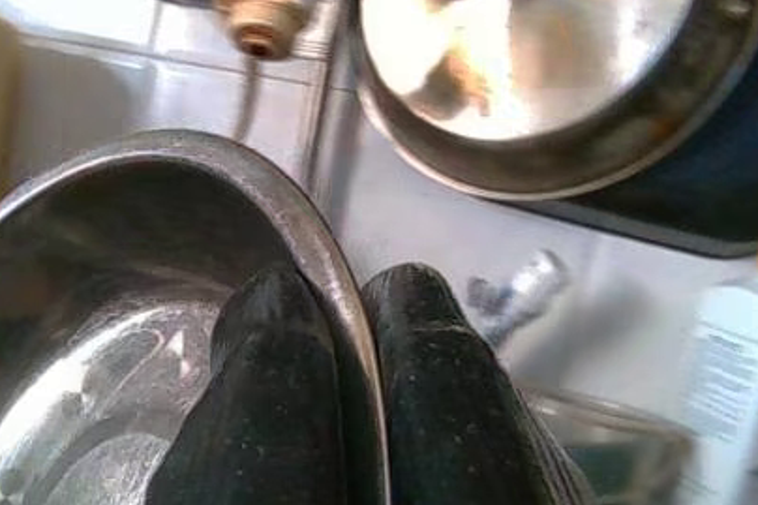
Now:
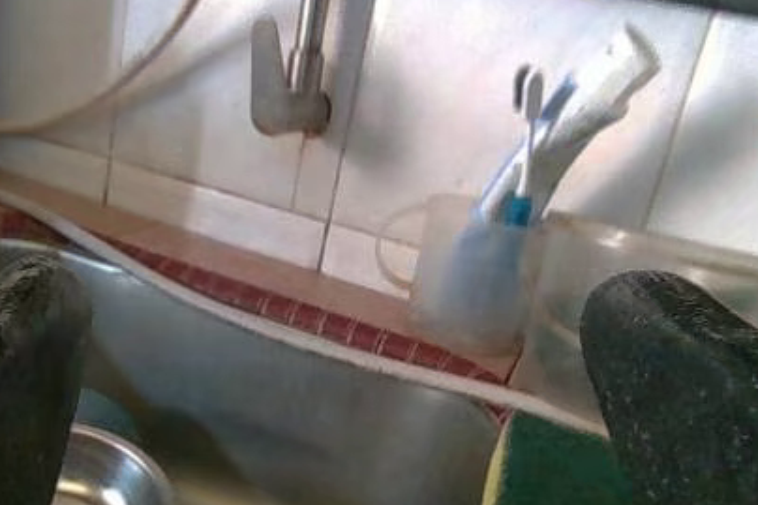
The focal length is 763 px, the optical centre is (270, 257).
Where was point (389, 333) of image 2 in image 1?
hidden
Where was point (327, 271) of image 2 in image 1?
hidden
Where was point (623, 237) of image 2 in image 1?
[553, 404]
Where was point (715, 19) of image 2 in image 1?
[599, 237]
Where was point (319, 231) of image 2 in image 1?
hidden
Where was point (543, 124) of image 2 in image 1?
[494, 318]
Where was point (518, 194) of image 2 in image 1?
hidden
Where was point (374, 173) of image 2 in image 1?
hidden
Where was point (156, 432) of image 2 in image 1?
out of view
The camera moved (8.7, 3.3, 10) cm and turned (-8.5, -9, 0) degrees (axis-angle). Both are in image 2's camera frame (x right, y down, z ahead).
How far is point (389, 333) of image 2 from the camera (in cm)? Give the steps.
In image 1: hidden, so can't triangulate
Depth by eye ≈ 43.9 cm
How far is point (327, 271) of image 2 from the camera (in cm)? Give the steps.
In image 1: hidden, so can't triangulate
Depth by eye ≈ 52.0 cm
